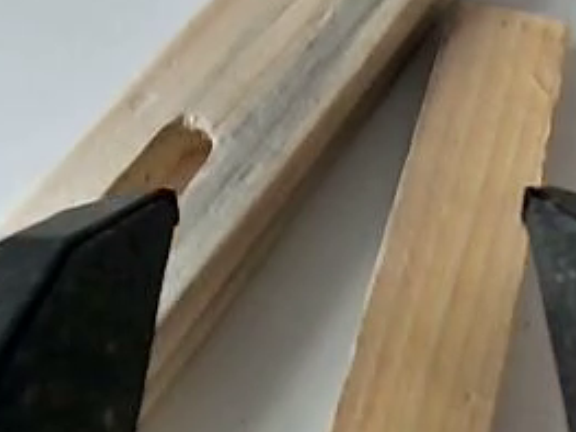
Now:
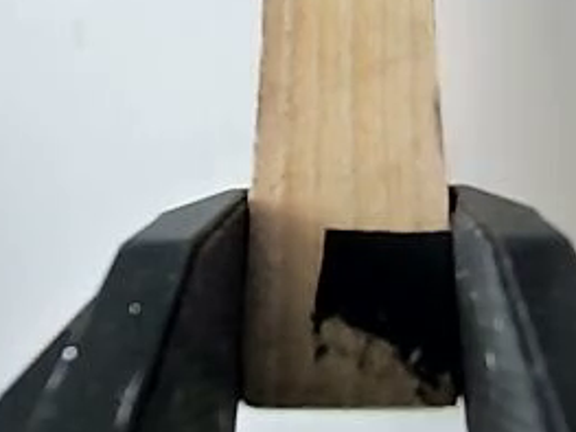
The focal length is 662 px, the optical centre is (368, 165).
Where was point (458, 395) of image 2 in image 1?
on the gripper
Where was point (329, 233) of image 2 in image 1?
moved
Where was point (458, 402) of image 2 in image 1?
on the gripper
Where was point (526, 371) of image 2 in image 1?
on the gripper
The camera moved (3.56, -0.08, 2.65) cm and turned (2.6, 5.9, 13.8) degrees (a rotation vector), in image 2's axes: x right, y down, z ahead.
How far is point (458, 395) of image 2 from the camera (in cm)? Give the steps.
Same point in image 1: it moves with the camera, so can't triangulate
Estimated depth ≈ 8.3 cm
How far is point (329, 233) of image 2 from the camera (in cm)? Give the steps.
Same point in image 1: it moved, so can't triangulate
Estimated depth ≈ 8.9 cm
